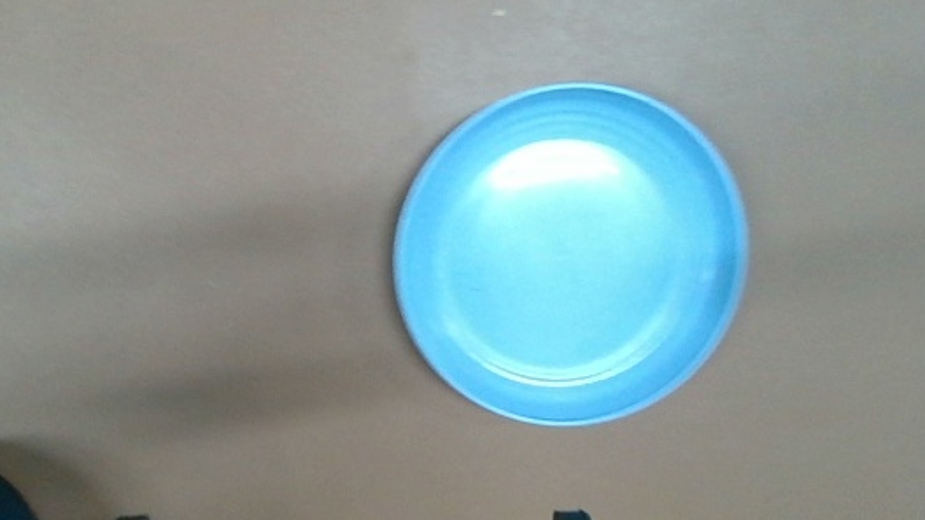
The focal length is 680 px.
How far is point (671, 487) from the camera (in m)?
0.434
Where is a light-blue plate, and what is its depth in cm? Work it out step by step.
Pixel: (571, 244)
Opposite edges: (395, 254), (747, 254)
Size in pixels = 747 - 395 = 352 px
Real size ≈ 19.8 cm
Depth = focal length · real size / size in pixels = 680 · 19.8 / 352 = 38.2 cm
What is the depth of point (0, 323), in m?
0.419
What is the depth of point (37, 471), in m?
0.438
